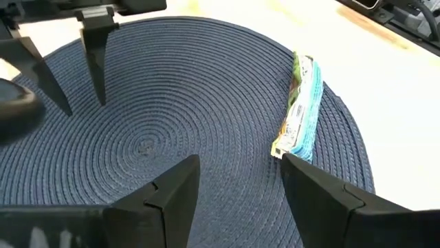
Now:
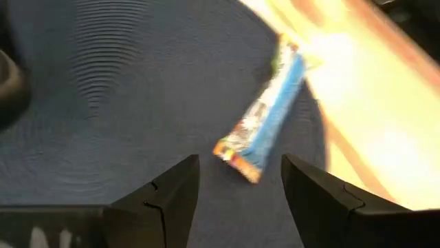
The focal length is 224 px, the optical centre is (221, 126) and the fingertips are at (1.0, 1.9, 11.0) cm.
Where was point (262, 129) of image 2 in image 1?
[304, 128]
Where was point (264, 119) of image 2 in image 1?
[303, 118]
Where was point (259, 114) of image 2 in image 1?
[298, 115]
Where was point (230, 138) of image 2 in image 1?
[281, 140]
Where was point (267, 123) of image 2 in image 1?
[306, 122]
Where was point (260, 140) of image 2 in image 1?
[305, 137]
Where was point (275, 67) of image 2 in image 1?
[298, 75]
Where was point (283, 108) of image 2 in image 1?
[315, 107]
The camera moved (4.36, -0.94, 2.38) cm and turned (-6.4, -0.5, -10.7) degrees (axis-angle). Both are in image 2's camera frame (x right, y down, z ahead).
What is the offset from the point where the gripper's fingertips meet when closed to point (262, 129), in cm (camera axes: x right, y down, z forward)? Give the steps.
Same point in image 1: (304, 128)
Lens distortion: small
Corrected for the turn = (304, 128) rotated by (6.4, 0.5, 10.7) degrees = (307, 119)
Disparity in x = 307 - 262 = 45 px
Pixels from centre = 307 - 221 = 86 px
Depth = (focal length × move right - pixels from centre × move ahead) / disparity = (224 × 4.36 - 86 × 2.38) / 45 = (976.64 - 204.68) / 45 = 771.96 / 45 = 17.2 cm
Right of the camera = (x - centre x) × depth / focal length = (262 - 221) × 17.2 / 224 = 3.1 cm
Down from the camera = (y - centre y) × depth / focal length = (129 - 126) × 17.2 / 224 = 0.2 cm
From the fingertips = (right, down, depth) - fingertips = (3.1, 0.2, 17.2) - (1.0, 1.9, 11.0) = (2.1, -1.7, 6.2) cm
Between the fingers? no
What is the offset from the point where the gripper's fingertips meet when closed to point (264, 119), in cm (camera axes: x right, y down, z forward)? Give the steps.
Same point in image 1: (303, 118)
Lens distortion: small
Corrected for the turn = (303, 118) rotated by (6.4, 0.5, 10.7) degrees = (308, 109)
Disparity in x = 308 - 264 = 44 px
Pixels from centre = 308 - 221 = 87 px
Depth = (focal length × move right - pixels from centre × move ahead) / disparity = (224 × 4.36 - 87 × 2.38) / 44 = (976.64 - 207.06) / 44 = 769.58 / 44 = 17.5 cm
Right of the camera = (x - centre x) × depth / focal length = (264 - 221) × 17.5 / 224 = 3.4 cm
Down from the camera = (y - centre y) × depth / focal length = (119 - 126) × 17.5 / 224 = -0.5 cm
From the fingertips = (right, down, depth) - fingertips = (3.4, -0.5, 17.5) - (1.0, 1.9, 11.0) = (2.4, -2.4, 6.5) cm
Between the fingers? no
